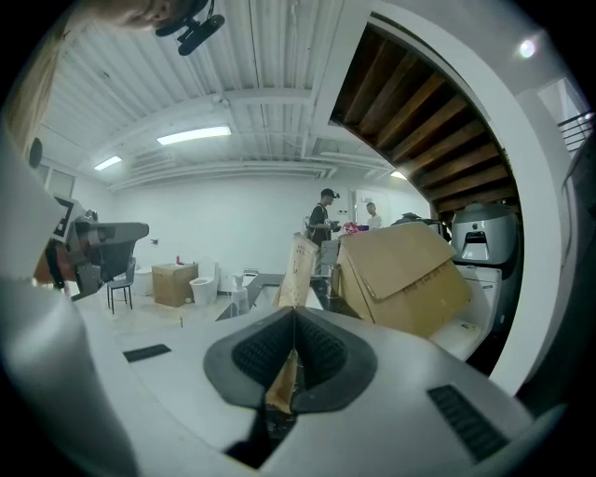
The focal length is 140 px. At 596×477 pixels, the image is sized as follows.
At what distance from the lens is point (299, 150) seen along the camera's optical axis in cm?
248.5

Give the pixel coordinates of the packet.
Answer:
[296,265]

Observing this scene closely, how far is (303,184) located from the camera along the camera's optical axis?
2.92 metres

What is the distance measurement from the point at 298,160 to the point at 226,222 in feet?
6.58

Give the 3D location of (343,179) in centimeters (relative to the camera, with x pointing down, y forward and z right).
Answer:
(-131.8, 296.5, 107.0)

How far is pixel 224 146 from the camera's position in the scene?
2239 mm

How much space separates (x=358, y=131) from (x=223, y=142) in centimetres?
224.7

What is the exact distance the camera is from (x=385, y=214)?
2.97 m

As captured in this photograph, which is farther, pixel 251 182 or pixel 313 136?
pixel 251 182

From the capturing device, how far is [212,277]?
96.60 inches

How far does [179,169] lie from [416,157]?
408.9 cm

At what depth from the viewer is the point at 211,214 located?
273.8cm

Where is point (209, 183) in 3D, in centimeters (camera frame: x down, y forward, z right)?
(-119.9, 275.7, -193.3)

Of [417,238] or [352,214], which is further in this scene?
[352,214]

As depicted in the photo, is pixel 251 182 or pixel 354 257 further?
pixel 251 182

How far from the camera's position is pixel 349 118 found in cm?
140.7

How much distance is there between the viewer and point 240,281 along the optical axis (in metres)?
0.39

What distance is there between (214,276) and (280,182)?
7.727 ft
